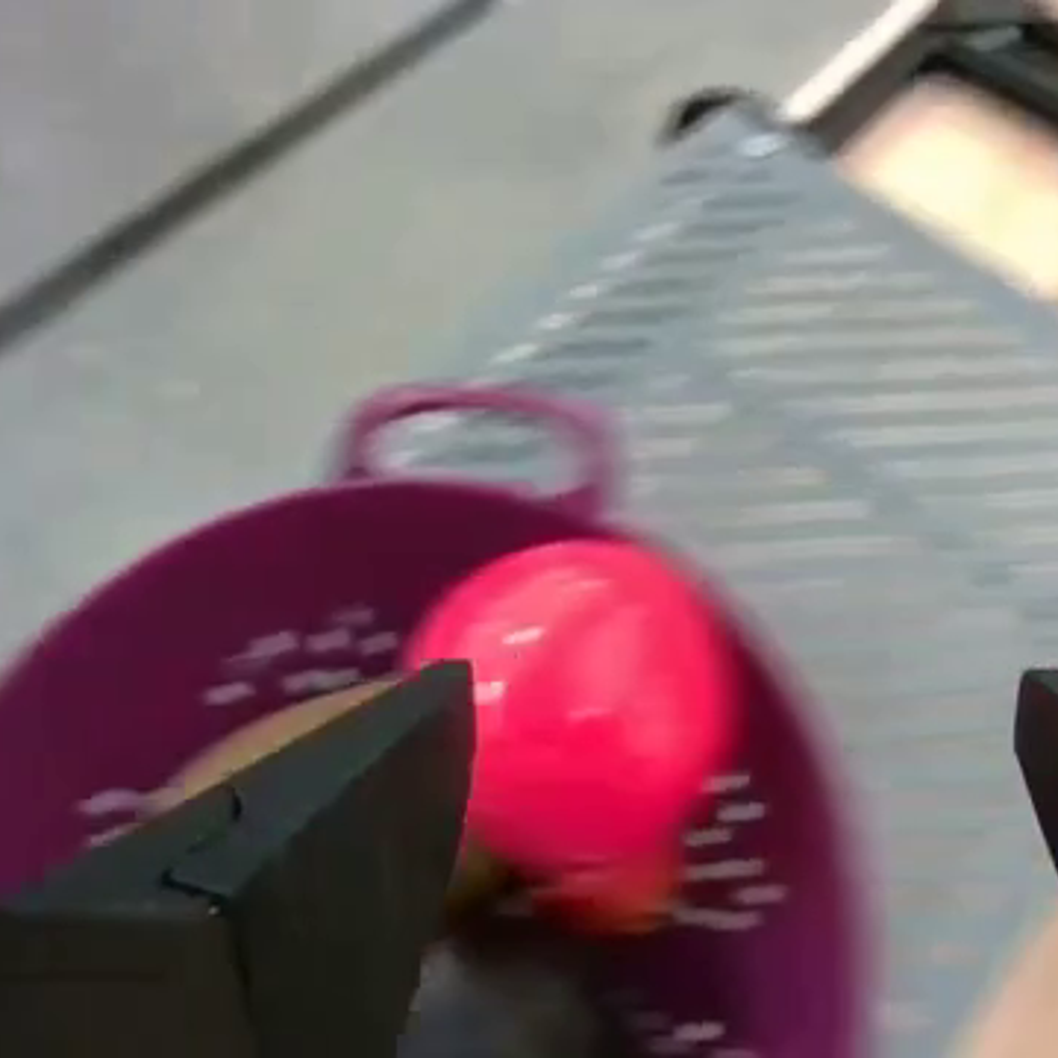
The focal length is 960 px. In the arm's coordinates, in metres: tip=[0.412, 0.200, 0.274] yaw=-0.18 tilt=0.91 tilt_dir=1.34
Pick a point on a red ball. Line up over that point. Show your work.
Red ball: at (571, 706)
Going straight down, the gripper lands at: (695, 856)
Offset right in the picture ≈ -0.022 m
Offset up in the picture ≈ 0.014 m
Picture right, in the arm's axes = (cos(yaw), sin(yaw)) = (cos(-0.18), sin(-0.18)) = (0.984, -0.179)
Picture up, in the arm's axes = (-sin(yaw), cos(yaw)) = (0.179, 0.984)
Move = offset right × picture right + offset up × picture up = -0.022 × (0.984, -0.179) + 0.014 × (0.179, 0.984) = (-0.019, 0.018) m
Target = tip + move = (0.412, 0.200) + (-0.019, 0.018) = (0.393, 0.218) m
Distance to move = √((-0.019)² + 0.018²) = 0.026 m
Lined up already (within 0.02 m)? 0.026 ≥ 0.02, so no
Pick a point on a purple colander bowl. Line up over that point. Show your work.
Purple colander bowl: at (66, 733)
Going straight down, the gripper lands at: (695, 856)
Offset right in the picture ≈ -0.111 m
Offset up in the picture ≈ 0.017 m
Picture right, in the arm's axes = (cos(yaw), sin(yaw)) = (cos(-0.18), sin(-0.18)) = (0.984, -0.179)
Picture up, in the arm's axes = (-sin(yaw), cos(yaw)) = (0.179, 0.984)
Move = offset right × picture right + offset up × picture up = -0.111 × (0.984, -0.179) + 0.017 × (0.179, 0.984) = (-0.106, 0.037) m
Target = tip + move = (0.412, 0.200) + (-0.106, 0.037) = (0.306, 0.237) m
Distance to move = √((-0.106)² + 0.037²) = 0.112 m
Lined up already (within 0.02 m)? 0.112 ≥ 0.02, so no
